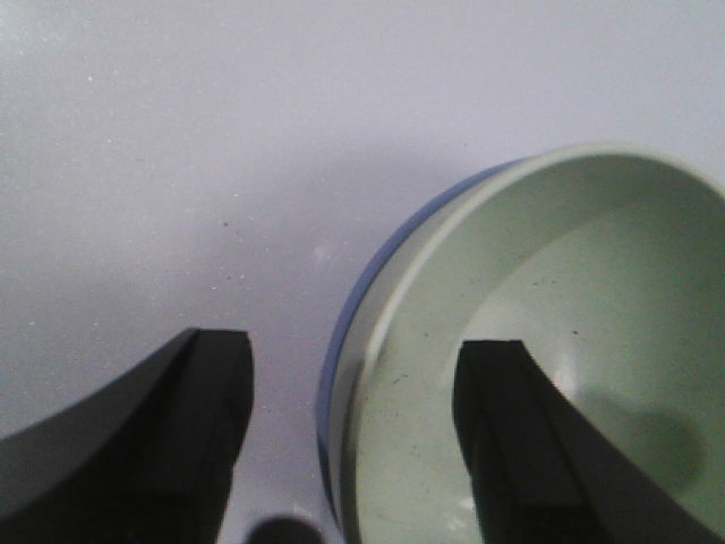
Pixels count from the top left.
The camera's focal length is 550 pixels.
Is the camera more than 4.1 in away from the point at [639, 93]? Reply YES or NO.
YES.
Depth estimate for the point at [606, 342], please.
The z-distance from the camera to the point at [606, 342] is 7.4 in.
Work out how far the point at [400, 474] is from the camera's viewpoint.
The estimated depth of the point at [400, 474] from the camera is 6.6 in.
